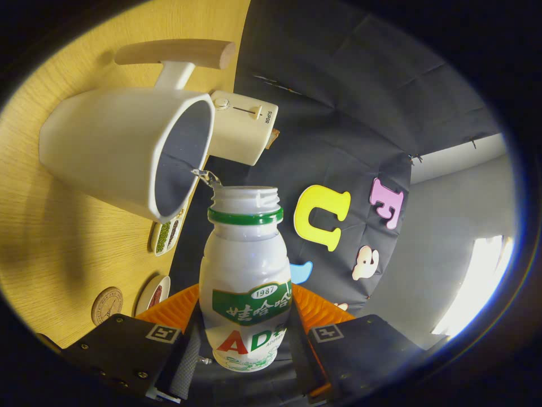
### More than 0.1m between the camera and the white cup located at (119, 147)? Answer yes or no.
No.

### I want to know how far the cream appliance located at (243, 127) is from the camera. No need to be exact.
0.33m.

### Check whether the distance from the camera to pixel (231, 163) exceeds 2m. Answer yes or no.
No.

